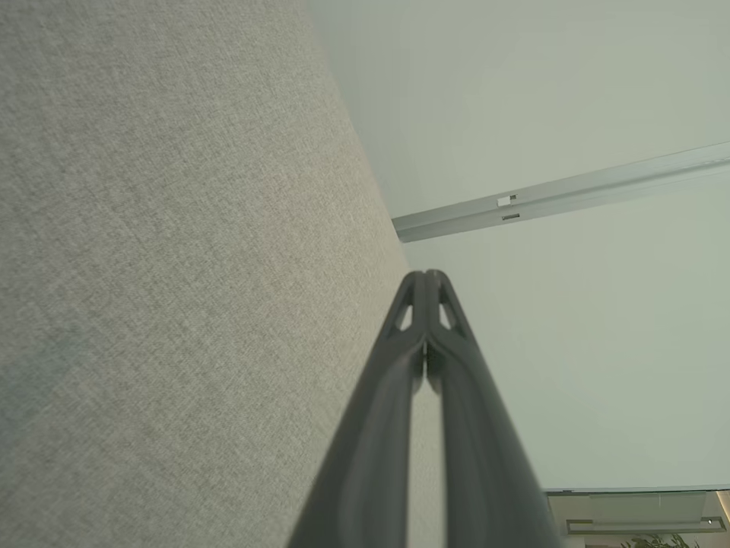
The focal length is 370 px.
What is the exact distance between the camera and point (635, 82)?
488 mm

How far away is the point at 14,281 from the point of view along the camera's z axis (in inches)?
4.96

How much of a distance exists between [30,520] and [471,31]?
25.40 inches

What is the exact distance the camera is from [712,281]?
2.009 feet

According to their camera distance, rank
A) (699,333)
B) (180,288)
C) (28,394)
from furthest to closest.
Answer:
(699,333)
(180,288)
(28,394)

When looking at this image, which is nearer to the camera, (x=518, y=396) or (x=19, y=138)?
(x=19, y=138)

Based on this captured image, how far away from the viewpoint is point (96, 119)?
0.153 m

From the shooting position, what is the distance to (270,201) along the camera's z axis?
23.6cm

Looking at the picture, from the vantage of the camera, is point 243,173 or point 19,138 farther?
point 243,173

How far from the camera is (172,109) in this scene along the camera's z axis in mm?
184

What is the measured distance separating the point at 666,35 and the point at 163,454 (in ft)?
2.283

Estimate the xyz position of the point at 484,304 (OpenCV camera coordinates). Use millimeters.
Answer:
(266, 69, 815)

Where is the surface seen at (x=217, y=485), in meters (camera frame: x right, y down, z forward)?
(-0.066, 0.095, 0.176)

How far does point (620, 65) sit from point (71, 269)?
65.5 cm

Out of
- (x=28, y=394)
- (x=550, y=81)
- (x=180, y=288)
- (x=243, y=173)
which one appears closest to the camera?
(x=28, y=394)

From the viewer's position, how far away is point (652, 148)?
53.1 centimetres

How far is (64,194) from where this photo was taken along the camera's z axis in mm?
141

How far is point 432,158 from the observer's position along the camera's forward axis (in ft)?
2.175

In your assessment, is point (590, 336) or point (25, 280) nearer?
point (25, 280)

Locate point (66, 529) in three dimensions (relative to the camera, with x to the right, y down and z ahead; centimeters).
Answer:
(-9.7, 8.3, 12.9)

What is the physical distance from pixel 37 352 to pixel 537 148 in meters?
0.649

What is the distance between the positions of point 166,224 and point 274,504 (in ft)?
0.493

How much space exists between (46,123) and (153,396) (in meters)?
0.107
